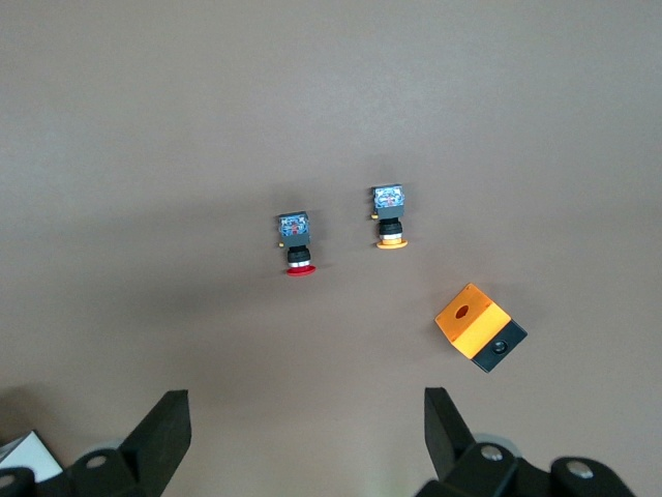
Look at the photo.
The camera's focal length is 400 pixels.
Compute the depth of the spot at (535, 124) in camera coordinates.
About 19.4 inches from the camera.

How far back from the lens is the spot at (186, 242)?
Roughly 20.1 inches.

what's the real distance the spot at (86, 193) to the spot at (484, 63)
About 20.0 inches apart.

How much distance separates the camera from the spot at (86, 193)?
I'd estimate 19.2 inches.

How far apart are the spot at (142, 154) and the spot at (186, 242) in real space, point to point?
Approximately 4.6 inches.

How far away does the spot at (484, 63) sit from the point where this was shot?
Looks like 18.6 inches.

